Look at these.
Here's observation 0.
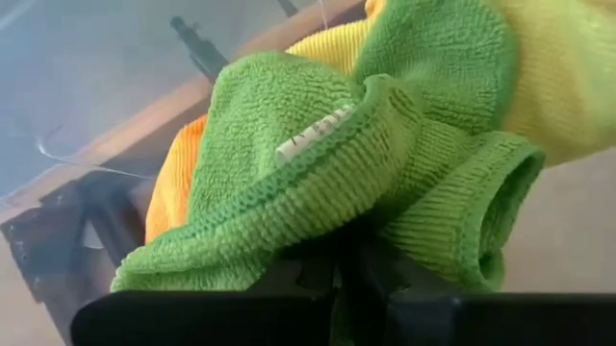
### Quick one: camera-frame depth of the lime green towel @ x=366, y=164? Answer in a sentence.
I'd estimate 3.0 inches.

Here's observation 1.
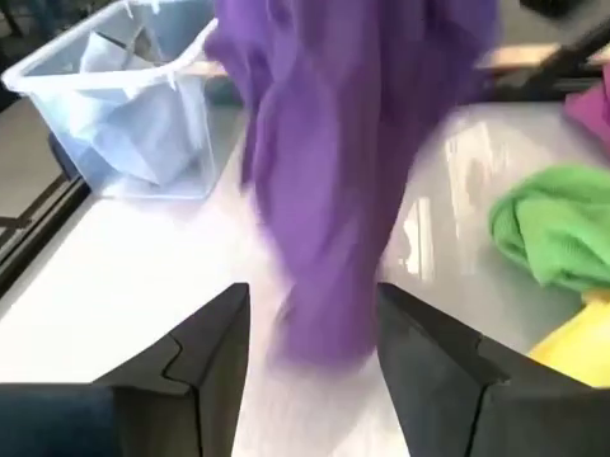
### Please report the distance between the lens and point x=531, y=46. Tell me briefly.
About 24.7 inches from the camera.

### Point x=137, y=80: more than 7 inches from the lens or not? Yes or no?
yes

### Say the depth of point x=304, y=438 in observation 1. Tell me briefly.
Maybe 9.9 inches.

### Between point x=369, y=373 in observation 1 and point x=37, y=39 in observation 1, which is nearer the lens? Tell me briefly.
Point x=369, y=373 in observation 1, by the look of it.

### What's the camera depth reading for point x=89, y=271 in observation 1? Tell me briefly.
About 14.7 inches from the camera.

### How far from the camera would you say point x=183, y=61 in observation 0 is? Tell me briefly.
Approximately 9.0 inches.

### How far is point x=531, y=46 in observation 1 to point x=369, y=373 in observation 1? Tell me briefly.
roughly 23.0 inches

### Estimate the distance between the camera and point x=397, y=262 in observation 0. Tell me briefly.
2.7 inches, roughly.

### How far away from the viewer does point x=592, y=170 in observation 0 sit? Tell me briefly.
Approximately 7.9 inches.

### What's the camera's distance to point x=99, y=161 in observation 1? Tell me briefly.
Looks like 16.3 inches.

